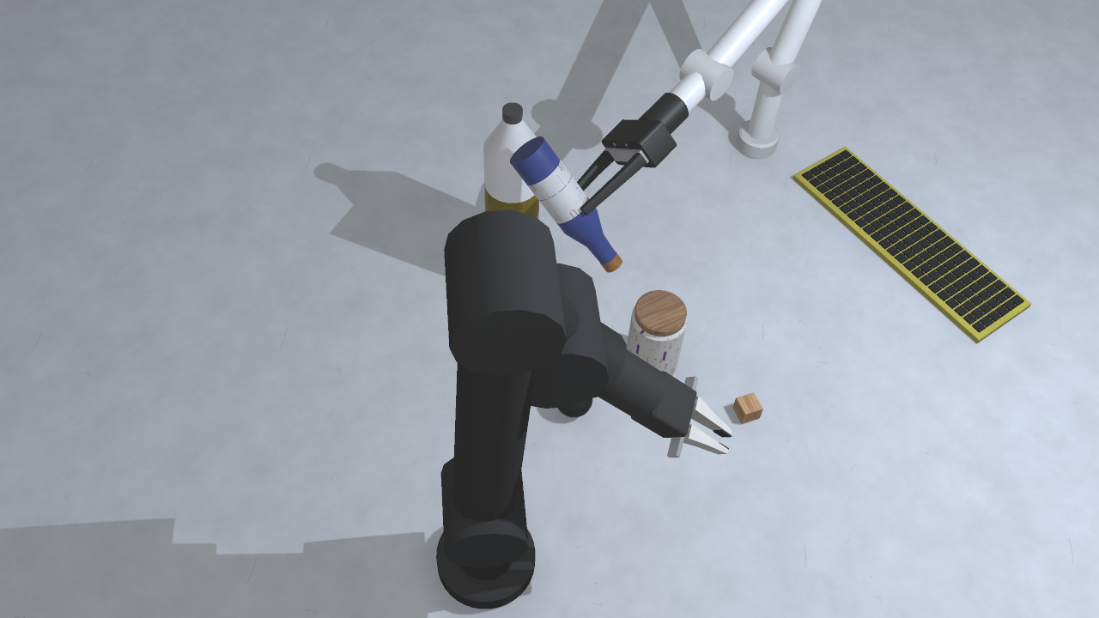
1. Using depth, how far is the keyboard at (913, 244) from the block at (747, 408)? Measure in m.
roughly 0.47 metres
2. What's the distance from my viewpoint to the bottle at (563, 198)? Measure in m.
Roughly 1.50 metres.
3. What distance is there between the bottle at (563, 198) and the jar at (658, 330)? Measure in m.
Roughly 0.23 metres.
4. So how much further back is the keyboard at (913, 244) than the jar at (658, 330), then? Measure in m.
Roughly 0.28 metres farther from the camera.
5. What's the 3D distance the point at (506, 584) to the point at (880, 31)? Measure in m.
Estimated: 1.41 metres.
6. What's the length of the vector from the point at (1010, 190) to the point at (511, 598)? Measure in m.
That's roughly 1.18 metres.
